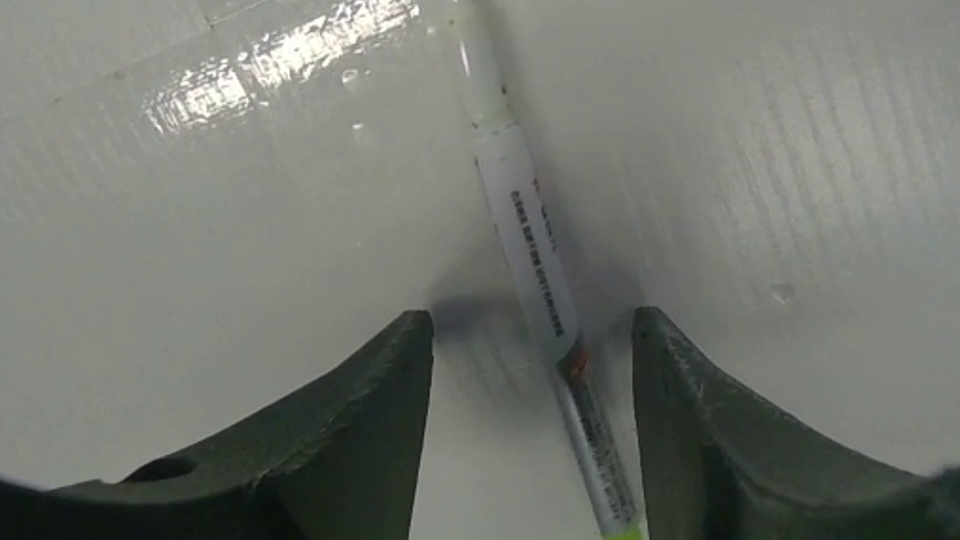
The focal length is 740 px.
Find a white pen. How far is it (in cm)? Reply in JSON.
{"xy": [500, 150], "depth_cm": 13.5}
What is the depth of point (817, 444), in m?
0.080
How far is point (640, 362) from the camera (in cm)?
13.1
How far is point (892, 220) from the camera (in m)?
0.144
